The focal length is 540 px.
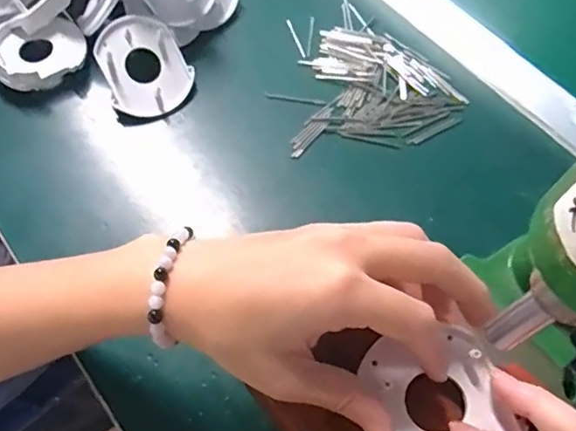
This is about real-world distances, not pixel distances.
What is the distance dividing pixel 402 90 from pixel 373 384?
246mm

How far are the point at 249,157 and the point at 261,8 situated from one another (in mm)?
141

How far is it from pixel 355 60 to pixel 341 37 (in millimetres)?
27

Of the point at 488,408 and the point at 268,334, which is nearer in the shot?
the point at 268,334

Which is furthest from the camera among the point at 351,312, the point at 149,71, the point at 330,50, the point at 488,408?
the point at 330,50

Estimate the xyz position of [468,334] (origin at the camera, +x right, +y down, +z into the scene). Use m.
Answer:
(0.080, 0.053, 0.244)

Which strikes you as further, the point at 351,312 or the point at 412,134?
the point at 412,134

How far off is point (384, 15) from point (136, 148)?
0.739ft

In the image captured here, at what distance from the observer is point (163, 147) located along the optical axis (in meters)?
0.38

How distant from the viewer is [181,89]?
1.295ft

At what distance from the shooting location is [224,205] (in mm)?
360

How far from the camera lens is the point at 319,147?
38.6 centimetres

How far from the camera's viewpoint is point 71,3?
40.9 cm

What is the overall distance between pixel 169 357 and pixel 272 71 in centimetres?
22.8

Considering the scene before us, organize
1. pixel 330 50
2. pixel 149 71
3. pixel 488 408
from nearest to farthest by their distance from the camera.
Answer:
pixel 488 408 < pixel 149 71 < pixel 330 50

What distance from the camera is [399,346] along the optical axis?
0.785 feet

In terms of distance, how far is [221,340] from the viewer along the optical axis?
0.20 metres

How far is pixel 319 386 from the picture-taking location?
0.695 ft

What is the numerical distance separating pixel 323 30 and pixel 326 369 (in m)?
0.31

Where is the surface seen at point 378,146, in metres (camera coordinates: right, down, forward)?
(0.063, -0.048, 0.392)

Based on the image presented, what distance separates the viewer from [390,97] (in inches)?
16.02

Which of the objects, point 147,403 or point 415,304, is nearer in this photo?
point 415,304

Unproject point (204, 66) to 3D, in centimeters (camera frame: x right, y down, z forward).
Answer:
(-6.5, -11.3, 41.7)
